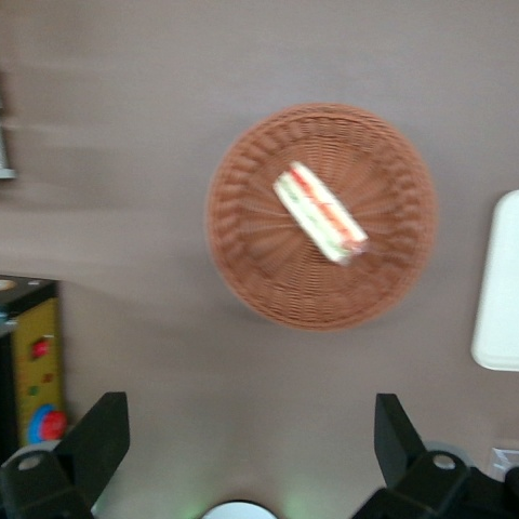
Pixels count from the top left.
Project the fingertip-to-sandwich near column 321, row 212 vector onto the approach axis: how long is it? (in metres) A rough figure will do. Tell me briefly.
Answer:
Something like 0.35 meters.
What's the lateral misalignment of the sandwich near column 321, row 212 relative to the jaws? (in metres) A rough figure will do. Tell me briefly.
Answer:
Just about 0.06 meters right.
Tell me whether the hand should shift up or down, as the wrist camera sees it, to point at the sandwich near column 321, row 212. Answer in a sentence.
Answer:
It has to go up to point at the sandwich near column 321, row 212.
Can you tell me the distance from the gripper's fingers to the basket near column 263, row 293? (in metres) A rough figure will do. Tell me briefly.
Answer:
Around 0.43 meters to the basket near column 263, row 293.
